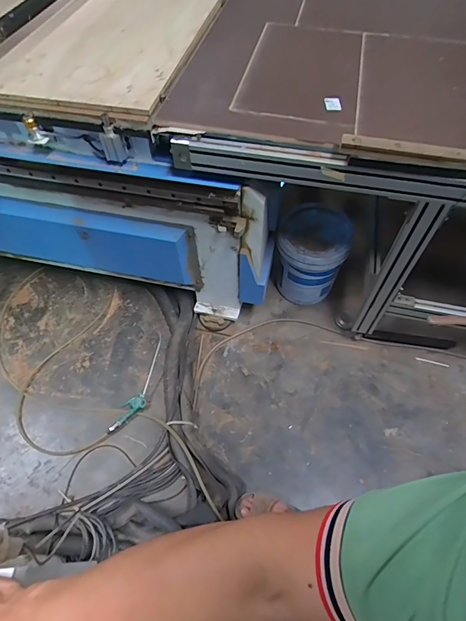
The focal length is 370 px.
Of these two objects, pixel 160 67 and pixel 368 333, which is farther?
pixel 368 333

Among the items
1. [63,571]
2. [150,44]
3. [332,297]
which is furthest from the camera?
[332,297]

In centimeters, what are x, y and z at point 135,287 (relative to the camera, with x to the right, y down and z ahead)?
(-48.8, -11.6, 182.6)

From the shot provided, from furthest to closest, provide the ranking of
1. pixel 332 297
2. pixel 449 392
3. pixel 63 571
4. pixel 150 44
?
1. pixel 332 297
2. pixel 449 392
3. pixel 150 44
4. pixel 63 571

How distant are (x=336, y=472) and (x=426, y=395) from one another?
519mm

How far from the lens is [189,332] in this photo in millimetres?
1654

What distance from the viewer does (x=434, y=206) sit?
0.964 m

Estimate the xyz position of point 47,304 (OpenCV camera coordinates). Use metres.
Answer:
(-0.911, -0.028, 1.791)

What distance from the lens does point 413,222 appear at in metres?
1.034

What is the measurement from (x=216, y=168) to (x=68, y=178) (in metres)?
0.507

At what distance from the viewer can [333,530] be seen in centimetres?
26.1

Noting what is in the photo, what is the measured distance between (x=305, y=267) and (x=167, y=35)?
0.996 meters

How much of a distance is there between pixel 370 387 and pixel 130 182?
1224mm

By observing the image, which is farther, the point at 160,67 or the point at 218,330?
the point at 218,330

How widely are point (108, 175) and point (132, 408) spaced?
0.888m

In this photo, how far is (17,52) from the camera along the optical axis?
1277 mm

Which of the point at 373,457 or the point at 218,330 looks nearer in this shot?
the point at 373,457

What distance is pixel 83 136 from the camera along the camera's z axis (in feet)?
3.809

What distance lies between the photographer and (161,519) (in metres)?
1.207

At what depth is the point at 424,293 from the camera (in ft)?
6.053

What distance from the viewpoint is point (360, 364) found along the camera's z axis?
159.0 cm

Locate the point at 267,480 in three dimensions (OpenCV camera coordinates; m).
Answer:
(0.128, 0.632, 1.360)

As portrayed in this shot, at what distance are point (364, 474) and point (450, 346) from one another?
0.708 metres
